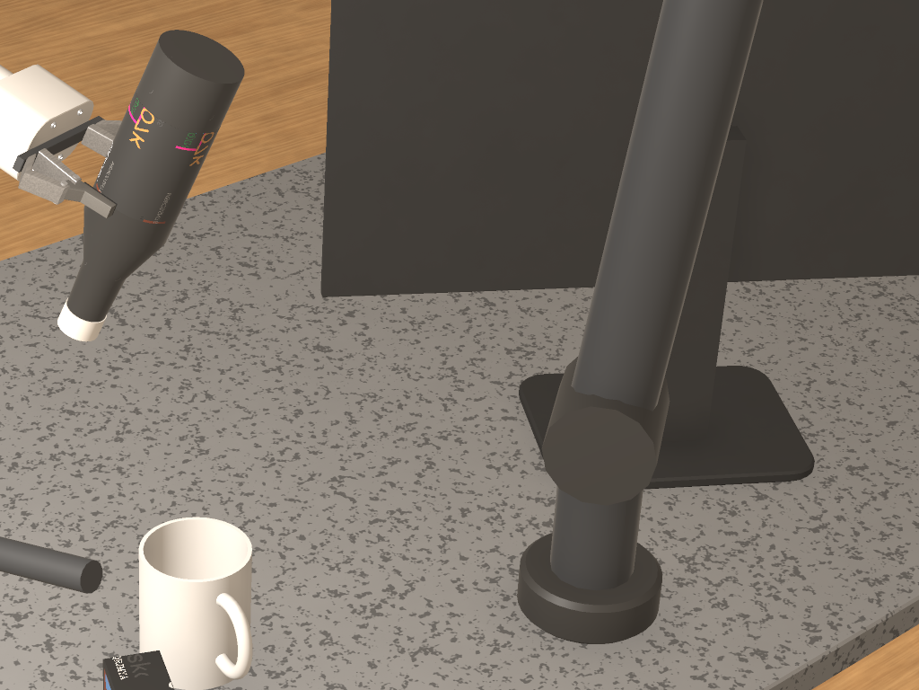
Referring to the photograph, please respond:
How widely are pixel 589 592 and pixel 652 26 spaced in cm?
42.4

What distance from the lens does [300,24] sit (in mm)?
4426

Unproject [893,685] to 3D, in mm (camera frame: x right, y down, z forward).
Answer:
(509, 400, 2819)

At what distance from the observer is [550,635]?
1.739 metres

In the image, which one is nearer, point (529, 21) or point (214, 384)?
point (529, 21)

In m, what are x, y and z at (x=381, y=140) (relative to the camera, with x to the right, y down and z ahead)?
(-0.058, -0.153, 1.802)

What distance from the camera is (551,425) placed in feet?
5.429

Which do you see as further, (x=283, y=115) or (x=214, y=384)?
(x=283, y=115)

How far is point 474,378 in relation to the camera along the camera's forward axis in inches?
80.52

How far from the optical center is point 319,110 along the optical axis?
4.105m

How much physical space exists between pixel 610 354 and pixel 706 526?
0.944 ft

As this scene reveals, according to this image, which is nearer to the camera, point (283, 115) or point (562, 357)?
point (562, 357)

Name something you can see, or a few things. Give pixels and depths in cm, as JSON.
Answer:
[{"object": "mug", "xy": [196, 610], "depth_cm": 162.6}]

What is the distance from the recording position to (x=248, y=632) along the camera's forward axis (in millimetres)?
1611

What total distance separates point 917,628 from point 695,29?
5.141 ft

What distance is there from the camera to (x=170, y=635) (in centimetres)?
164.0

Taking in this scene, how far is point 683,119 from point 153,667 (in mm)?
507

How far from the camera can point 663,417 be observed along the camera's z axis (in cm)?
169.6
